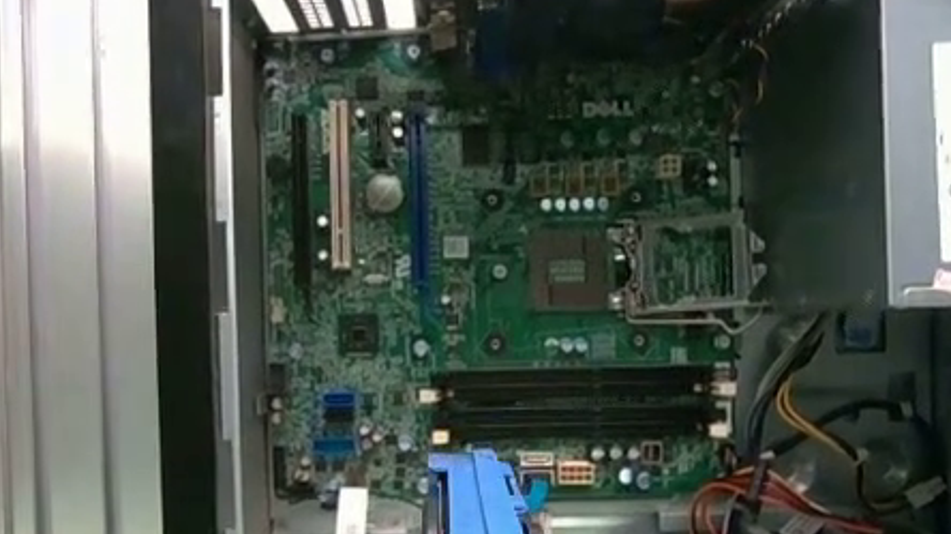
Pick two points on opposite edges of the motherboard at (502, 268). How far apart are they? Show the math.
True span ≈ 24.9 cm
Opposite edges: (266, 268), (755, 268)
Span in the image = 755 − 266 = 489 px
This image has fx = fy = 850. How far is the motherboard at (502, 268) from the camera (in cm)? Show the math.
Distance = focal length × true span ÷ span in the image = 850 × 24.9 ÷ 489 = 43.3 cm
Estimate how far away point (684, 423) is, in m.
0.439
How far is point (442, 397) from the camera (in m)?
0.441
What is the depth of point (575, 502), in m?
0.455
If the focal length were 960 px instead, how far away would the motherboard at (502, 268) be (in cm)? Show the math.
Distance = focal length × true span ÷ span in the image = 960 × 24.9 ÷ 489 = 48.9 cm
